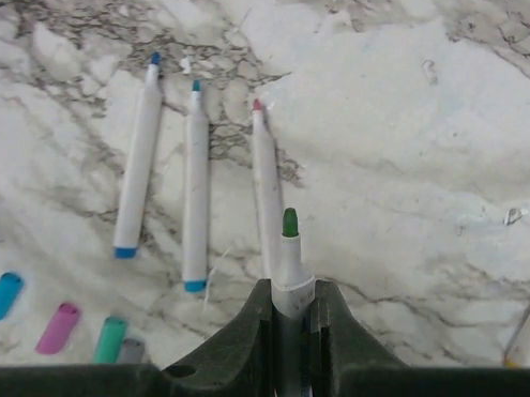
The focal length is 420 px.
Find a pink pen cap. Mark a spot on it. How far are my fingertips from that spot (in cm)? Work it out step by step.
Where the fingertips would meet: at (298, 288), depth ≈ 14.9 cm
Pink pen cap: at (55, 336), depth ≈ 24.5 cm
Forward = object depth - fingertip depth = 24.5 - 14.9 = 9.6 cm
Right of the fingertips ≈ -14.7 cm
Down from the fingertips ≈ 4.1 cm
Straight-line distance = sqrt(forward^2 + right^2 + down^2) = sqrt(9.6^2 + (-14.7)^2 + 4.1^2) = 18.0 cm
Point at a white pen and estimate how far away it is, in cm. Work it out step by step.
Pixel: (138, 165)
Edge pixels: (122, 258), (158, 53)
Size in the image = sqrt((158 - 122)^2 + (258 - 53)^2) = 208 px
True size ≈ 11.2 cm
Depth = focal length * true size / size in the image = 420 * 11.2 / 208 = 22.6 cm
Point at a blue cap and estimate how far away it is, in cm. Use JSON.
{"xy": [193, 287], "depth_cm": 22.4}
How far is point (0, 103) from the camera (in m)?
0.251
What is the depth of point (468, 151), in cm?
20.0
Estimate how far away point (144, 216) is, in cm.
23.6
